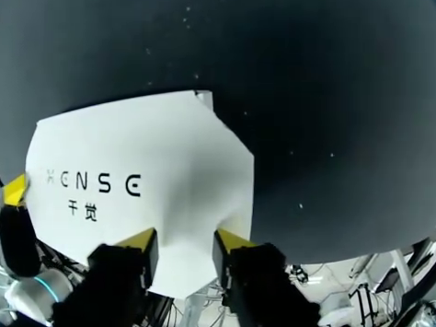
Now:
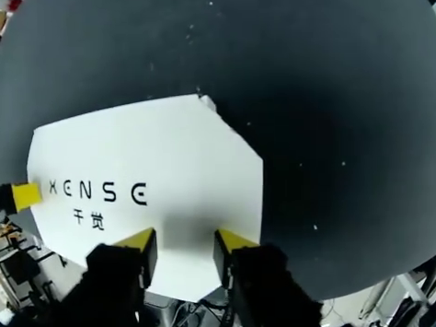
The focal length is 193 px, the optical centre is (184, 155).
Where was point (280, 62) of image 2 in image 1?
[280, 53]
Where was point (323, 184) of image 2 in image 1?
[310, 171]
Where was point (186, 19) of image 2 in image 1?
[181, 0]
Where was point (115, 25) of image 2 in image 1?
[105, 5]
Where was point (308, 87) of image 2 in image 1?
[306, 81]
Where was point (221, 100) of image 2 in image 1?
[219, 89]
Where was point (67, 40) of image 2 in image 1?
[55, 21]
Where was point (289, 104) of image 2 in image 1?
[285, 97]
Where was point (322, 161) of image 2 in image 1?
[311, 151]
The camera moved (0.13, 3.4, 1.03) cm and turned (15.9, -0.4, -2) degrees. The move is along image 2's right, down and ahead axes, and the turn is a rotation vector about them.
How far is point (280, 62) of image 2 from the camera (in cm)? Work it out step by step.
Match in image 1: (280, 53)
Lens distortion: too large to triangulate
Estimated depth ≈ 12.8 cm
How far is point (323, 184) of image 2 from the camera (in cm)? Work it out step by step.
Match in image 1: (310, 171)
Lens distortion: too large to triangulate
Estimated depth ≈ 12.4 cm
